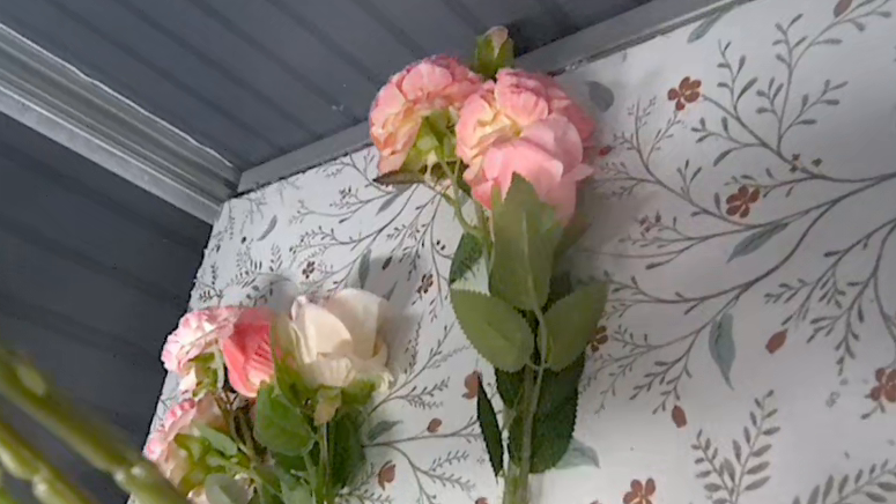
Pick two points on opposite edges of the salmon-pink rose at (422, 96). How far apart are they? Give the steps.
True size ≈ 6.6 cm
Edge pixels: (376, 146), (457, 60)
Apparent size = √((457 - 376)² + (146 - 60)²) = 118 px
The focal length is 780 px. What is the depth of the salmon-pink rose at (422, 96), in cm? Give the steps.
Distance = focal length · true size / apparent size = 780 · 6.6 / 118 = 43.6 cm
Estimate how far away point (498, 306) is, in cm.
36.7
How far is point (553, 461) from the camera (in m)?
0.37
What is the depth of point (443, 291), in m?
0.47
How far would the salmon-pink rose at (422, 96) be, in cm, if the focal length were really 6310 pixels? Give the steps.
Distance = focal length · true size / apparent size = 6310 · 6.6 / 118 = 352.9 cm
